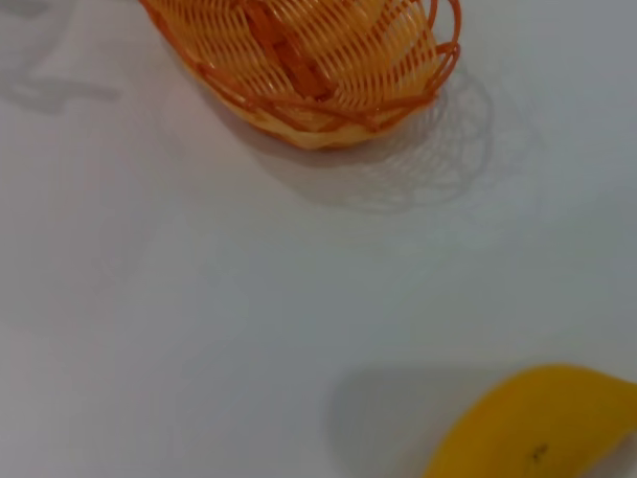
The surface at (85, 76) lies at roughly 11.5 inches from the camera.
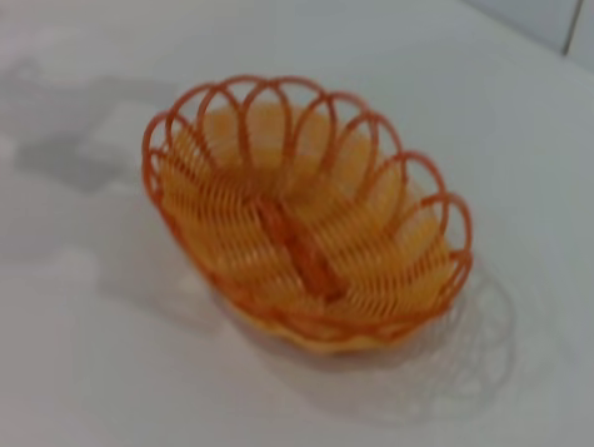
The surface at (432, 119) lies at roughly 16.9 inches from the camera.
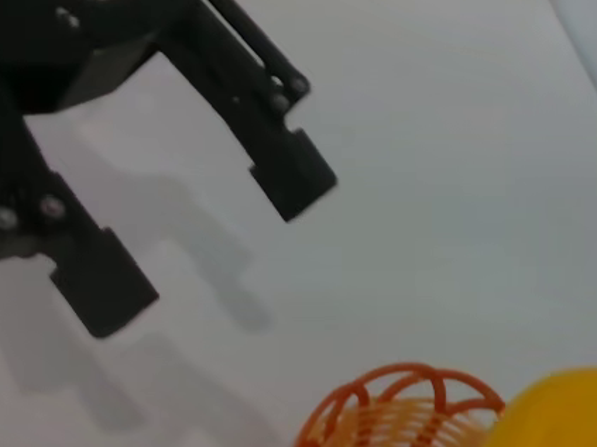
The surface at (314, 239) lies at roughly 13.6 inches from the camera.
